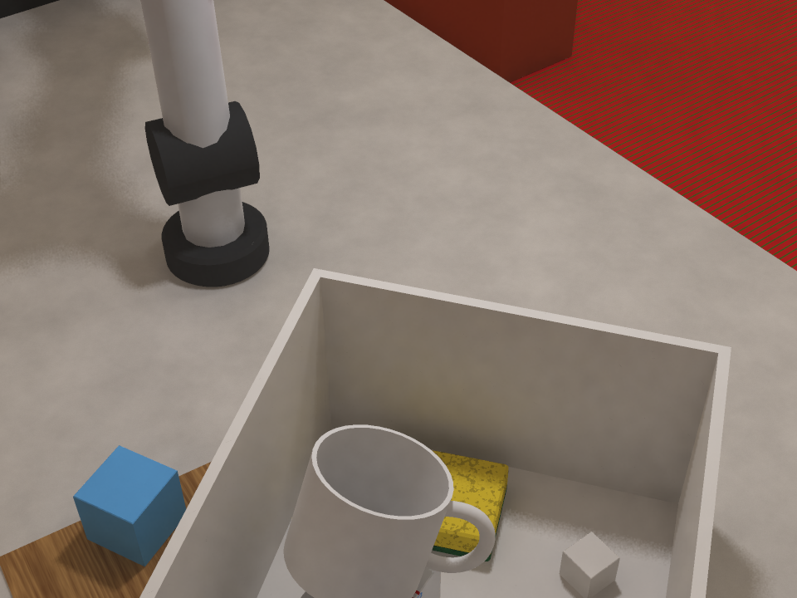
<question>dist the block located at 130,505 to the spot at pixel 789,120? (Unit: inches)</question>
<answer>approx. 81.8in</answer>
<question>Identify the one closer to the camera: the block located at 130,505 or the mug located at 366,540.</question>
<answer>the mug</answer>
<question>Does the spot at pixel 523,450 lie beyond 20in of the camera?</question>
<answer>yes</answer>
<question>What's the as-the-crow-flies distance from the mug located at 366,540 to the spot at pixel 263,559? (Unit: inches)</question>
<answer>approx. 6.9in</answer>
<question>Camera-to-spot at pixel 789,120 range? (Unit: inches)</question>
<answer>approx. 98.3in</answer>
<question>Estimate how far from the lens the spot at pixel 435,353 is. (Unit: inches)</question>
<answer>approx. 32.6in</answer>
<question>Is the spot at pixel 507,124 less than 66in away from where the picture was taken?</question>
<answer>yes</answer>
